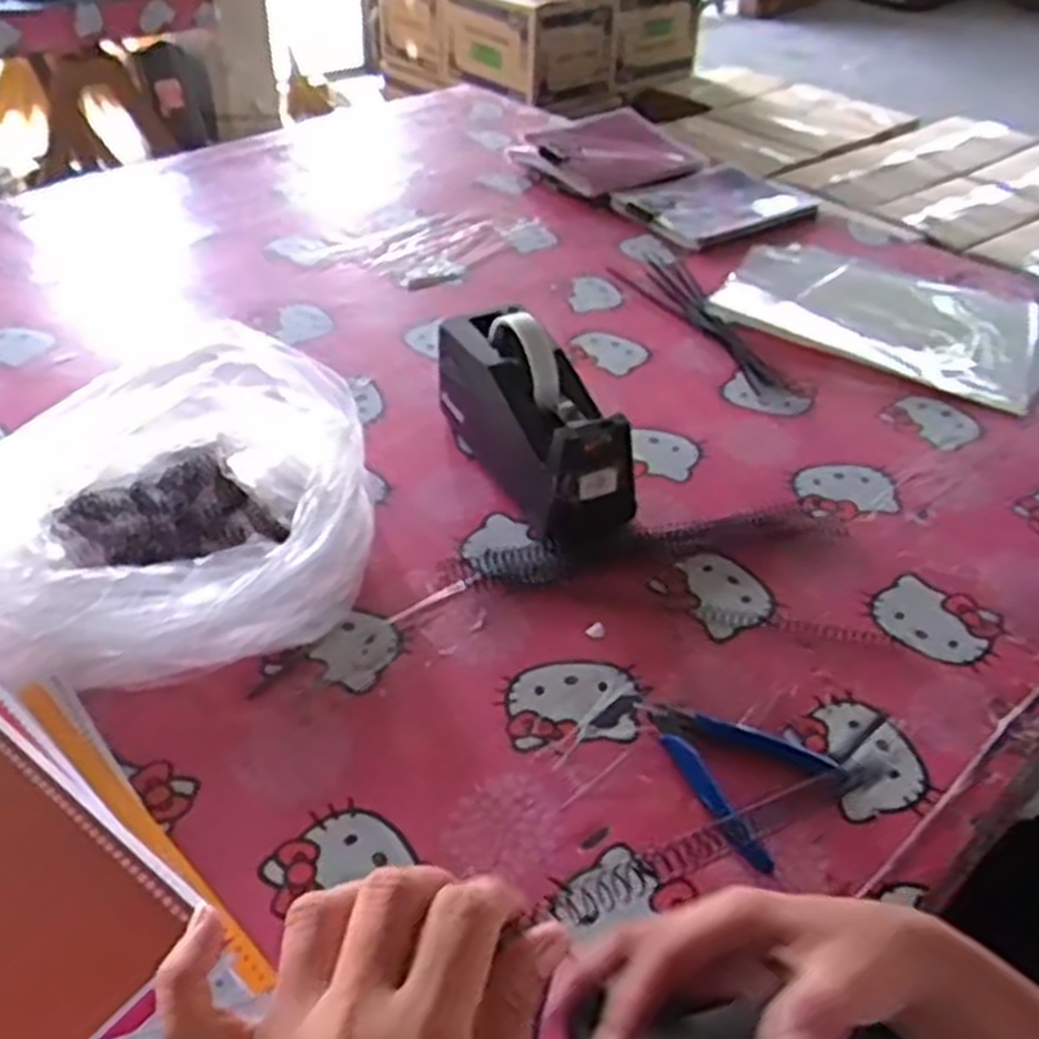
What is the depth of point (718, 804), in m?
0.581
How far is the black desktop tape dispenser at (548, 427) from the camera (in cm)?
77.1
